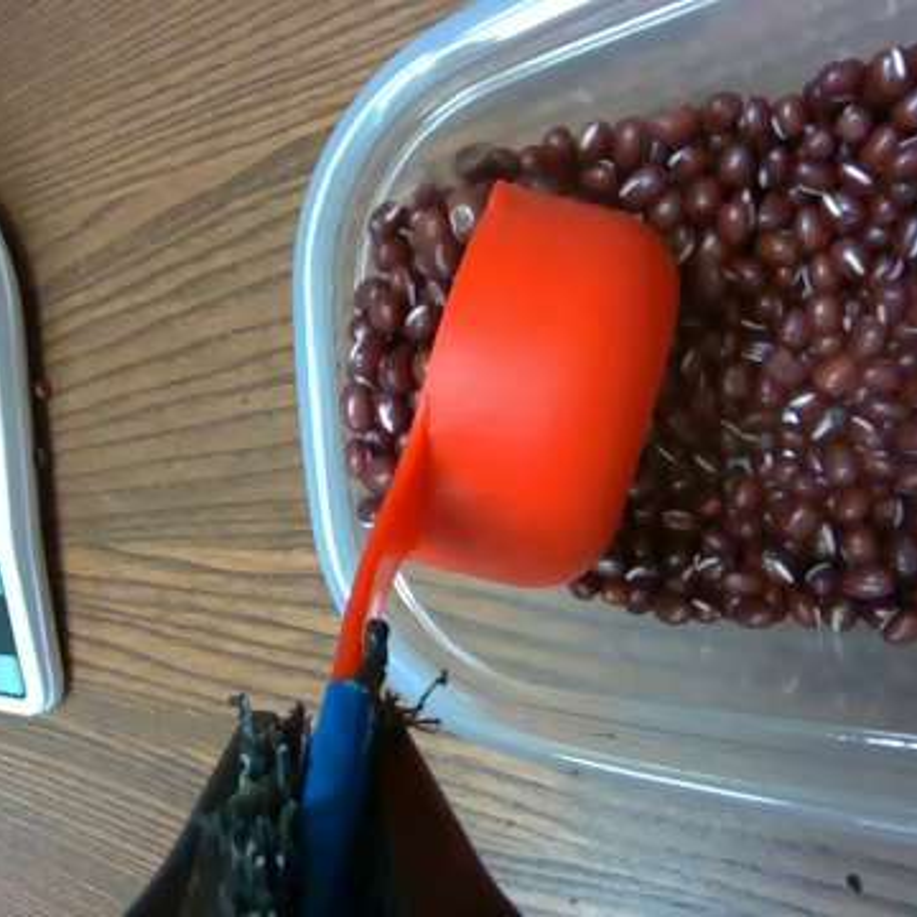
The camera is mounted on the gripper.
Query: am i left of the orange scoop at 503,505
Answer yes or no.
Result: yes
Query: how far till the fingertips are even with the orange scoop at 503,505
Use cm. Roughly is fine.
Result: 3 centimetres
